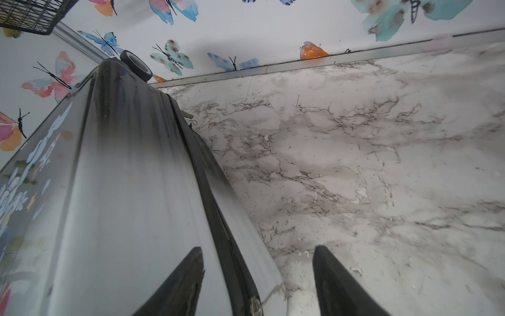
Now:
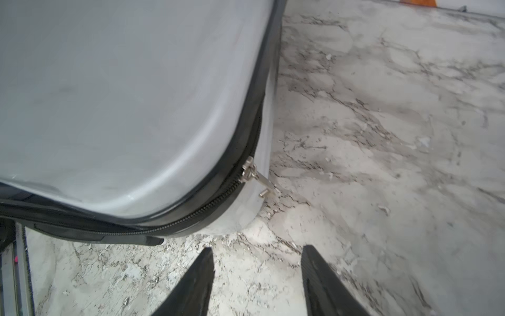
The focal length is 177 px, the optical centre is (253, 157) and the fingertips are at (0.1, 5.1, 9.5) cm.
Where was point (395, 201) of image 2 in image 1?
[362, 259]
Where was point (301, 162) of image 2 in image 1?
[281, 249]
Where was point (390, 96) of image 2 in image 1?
[324, 159]
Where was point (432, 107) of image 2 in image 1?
[356, 157]
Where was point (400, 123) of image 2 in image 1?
[340, 182]
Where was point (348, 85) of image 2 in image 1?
[289, 159]
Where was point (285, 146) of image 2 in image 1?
[264, 238]
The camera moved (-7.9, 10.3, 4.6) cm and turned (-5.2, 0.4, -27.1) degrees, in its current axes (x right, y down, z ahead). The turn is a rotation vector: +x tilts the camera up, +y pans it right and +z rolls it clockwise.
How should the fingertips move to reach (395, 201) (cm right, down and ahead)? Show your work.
In image 1: (362, 259)
Lens distortion: small
With the camera's turn undone = (362, 259) rotated by (5.2, -0.4, 27.1) degrees = (303, 274)
Disparity in x = 303 - 395 = -92 px
Pixels from centre = 303 - 253 = 50 px
Depth = (focal length * move right - pixels from centre * move ahead) / disparity = (177 * (-7.9) - 50 * 4.6) / (-92) = (-1398.3 - 230) / (-92) = -1628.3 / (-92) = 17.7 cm
Right of the camera ≈ 14.2 cm
Down from the camera ≈ 4.2 cm
From the fingertips = (right, down, depth) - fingertips = (14.2, 4.2, 17.7) - (0.1, 5.1, 9.5) = (14.1, -0.9, 8.2) cm
Would the fingertips close on that exact spot? no
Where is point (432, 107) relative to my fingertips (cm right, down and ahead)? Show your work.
In image 1: (356, 157)
Lens distortion: small
With the camera's turn undone = (356, 157) rotated by (5.2, -0.4, 27.1) degrees = (346, 188)
Disparity in x = 346 - 432 = -86 px
Pixels from centre = 346 - 253 = 93 px
Depth = (focal length * move right - pixels from centre * move ahead) / disparity = (177 * (-7.9) - 93 * 4.6) / (-86) = (-1398.3 - 427.8) / (-86) = -1826.1 / (-86) = 21.2 cm
Right of the camera ≈ 21.5 cm
Down from the camera ≈ -5.7 cm
From the fingertips = (right, down, depth) - fingertips = (21.5, -5.7, 21.2) - (0.1, 5.1, 9.5) = (21.4, -10.8, 11.7) cm
Would the fingertips close on that exact spot? no
